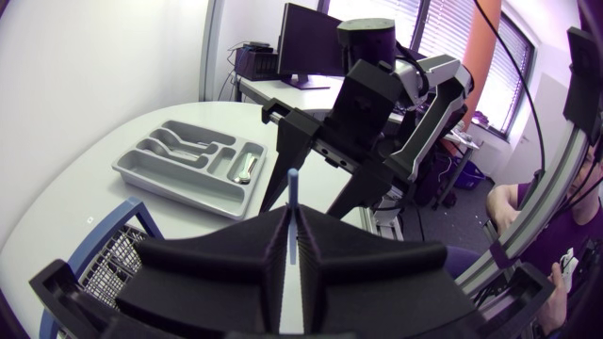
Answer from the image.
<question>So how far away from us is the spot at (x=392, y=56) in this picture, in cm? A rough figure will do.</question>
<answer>It's about 18 cm away.</answer>
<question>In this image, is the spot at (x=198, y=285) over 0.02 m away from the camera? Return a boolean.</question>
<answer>True</answer>
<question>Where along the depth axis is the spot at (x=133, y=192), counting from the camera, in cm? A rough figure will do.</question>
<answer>41 cm from the camera.</answer>
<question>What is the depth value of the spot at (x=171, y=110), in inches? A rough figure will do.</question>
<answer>Around 31 in.</answer>
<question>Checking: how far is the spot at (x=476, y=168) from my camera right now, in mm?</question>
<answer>2097 mm.</answer>
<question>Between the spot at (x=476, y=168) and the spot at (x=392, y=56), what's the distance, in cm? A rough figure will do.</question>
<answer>308 cm or so.</answer>
